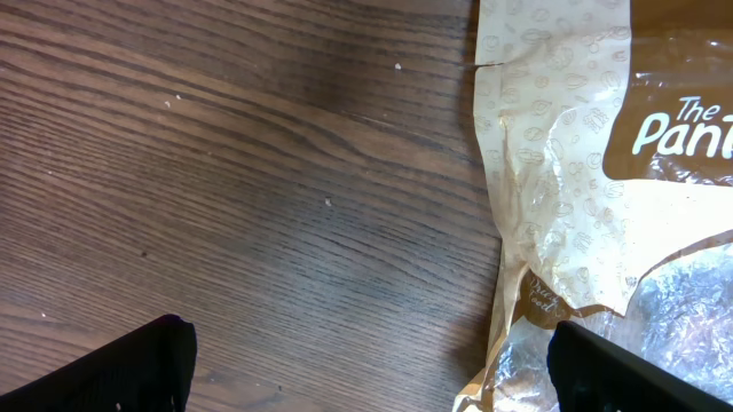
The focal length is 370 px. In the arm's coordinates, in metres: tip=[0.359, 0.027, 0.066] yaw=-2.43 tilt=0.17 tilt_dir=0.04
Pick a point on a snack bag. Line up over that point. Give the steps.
Snack bag: at (604, 103)
Where the gripper would land: (388, 227)
Offset right in the picture ≈ 0.065 m
Offset up in the picture ≈ 0.056 m
Picture right, in the arm's axes = (cos(yaw), sin(yaw)) = (cos(-2.43), sin(-2.43)) = (-0.757, -0.653)
Picture up, in the arm's axes = (-sin(yaw), cos(yaw)) = (0.653, -0.757)
Move = offset right · picture right + offset up · picture up = 0.065 · (-0.757, -0.653) + 0.056 · (0.653, -0.757) = (-0.013, -0.085) m
New position = tip + move = (0.359, 0.027) + (-0.013, -0.085) = (0.346, -0.058) m
Length of the move = √((-0.013)² + (-0.085)²) = 0.086 m
Lined up already (within 0.02 m)? 0.086 ≥ 0.02, so no
